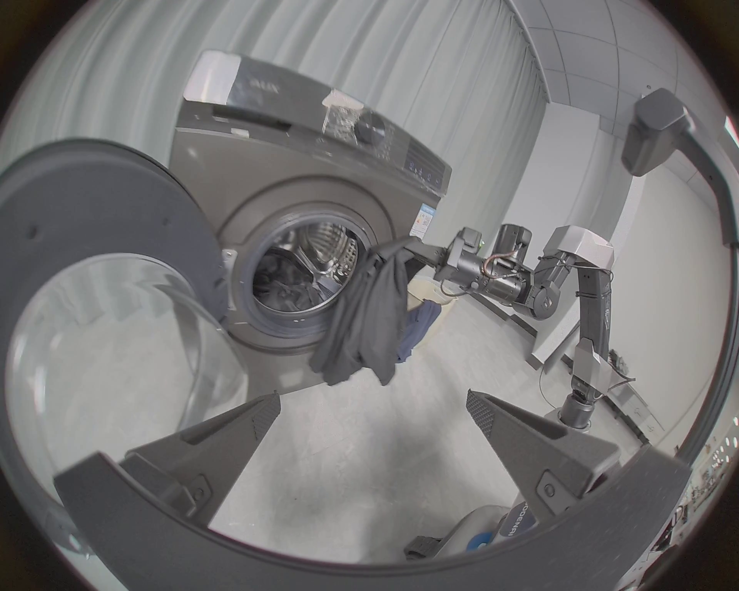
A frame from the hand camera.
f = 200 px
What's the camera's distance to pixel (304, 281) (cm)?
78.9 centimeters.
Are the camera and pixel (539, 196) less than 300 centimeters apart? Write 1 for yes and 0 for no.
1
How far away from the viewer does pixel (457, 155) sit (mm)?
The camera is 1126 millimeters from pixel (457, 155).
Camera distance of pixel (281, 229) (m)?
About 0.328 meters from the camera.
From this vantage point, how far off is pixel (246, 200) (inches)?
Approximately 10.6 inches.
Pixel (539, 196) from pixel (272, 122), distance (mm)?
Looks like 2793 millimeters.
